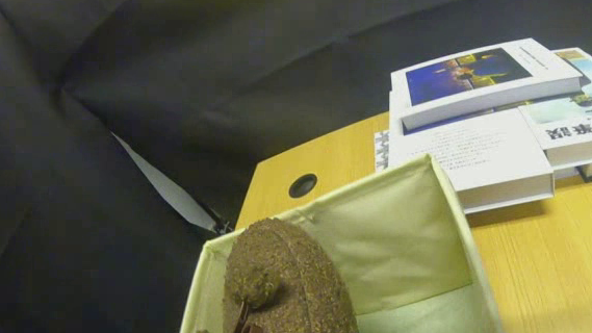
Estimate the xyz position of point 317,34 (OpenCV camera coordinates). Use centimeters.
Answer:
(3.2, -30.6, 63.5)

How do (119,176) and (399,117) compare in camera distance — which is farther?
(119,176)

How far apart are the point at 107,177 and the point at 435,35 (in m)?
0.804

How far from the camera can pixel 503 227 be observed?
298 mm

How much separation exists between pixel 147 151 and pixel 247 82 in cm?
37.2

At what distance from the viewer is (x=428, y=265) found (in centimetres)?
24.3

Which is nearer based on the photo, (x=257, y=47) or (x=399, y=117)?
(x=399, y=117)

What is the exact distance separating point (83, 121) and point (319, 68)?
0.608 meters

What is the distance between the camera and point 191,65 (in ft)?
2.337

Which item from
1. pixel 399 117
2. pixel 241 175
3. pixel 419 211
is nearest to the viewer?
pixel 419 211

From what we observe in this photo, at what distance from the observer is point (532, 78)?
322 mm

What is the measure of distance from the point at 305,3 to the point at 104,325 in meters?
0.845

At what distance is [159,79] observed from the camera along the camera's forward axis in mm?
743

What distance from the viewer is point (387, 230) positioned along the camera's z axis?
23.3cm

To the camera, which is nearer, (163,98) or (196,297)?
(196,297)

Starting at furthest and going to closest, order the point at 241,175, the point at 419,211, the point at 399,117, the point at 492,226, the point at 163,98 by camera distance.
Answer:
the point at 241,175, the point at 163,98, the point at 399,117, the point at 492,226, the point at 419,211

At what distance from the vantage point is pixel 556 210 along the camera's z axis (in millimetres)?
275

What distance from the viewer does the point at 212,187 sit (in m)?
0.947

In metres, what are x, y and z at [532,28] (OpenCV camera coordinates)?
(0.427, -0.359, 0.505)

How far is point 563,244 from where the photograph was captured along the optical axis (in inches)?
9.56

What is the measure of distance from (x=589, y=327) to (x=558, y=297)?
0.045 metres

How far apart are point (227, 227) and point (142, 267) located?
342 millimetres

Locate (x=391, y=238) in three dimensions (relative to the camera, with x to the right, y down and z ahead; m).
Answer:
(0.070, 0.059, 0.237)
